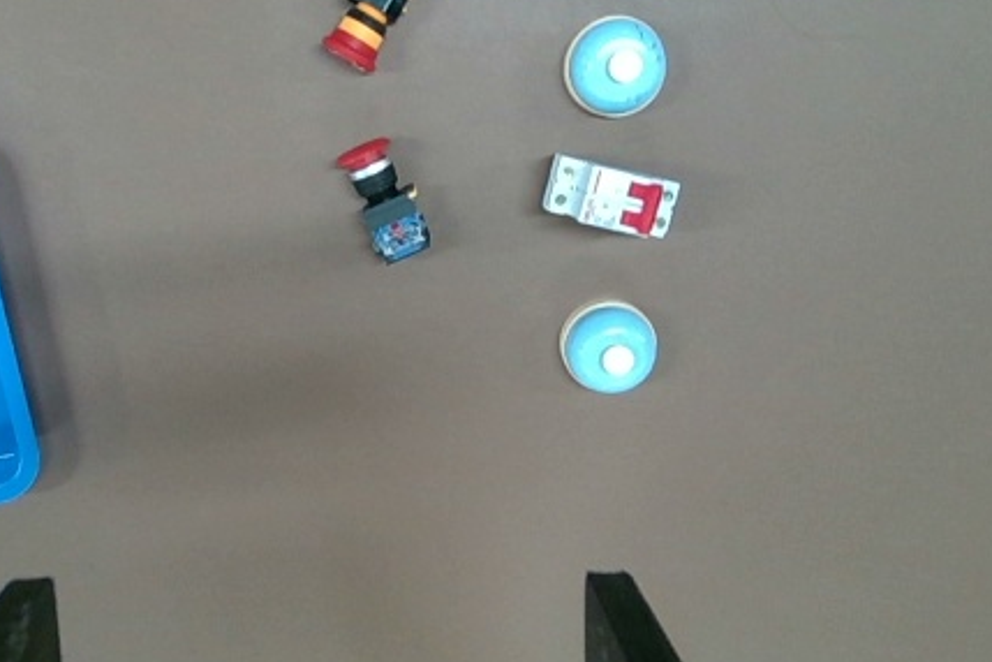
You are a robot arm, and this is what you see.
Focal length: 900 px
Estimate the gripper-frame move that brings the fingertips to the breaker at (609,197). right 15.3 centimeters / up 5.6 centimeters / forward 38.4 centimeters
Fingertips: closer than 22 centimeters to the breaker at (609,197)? no
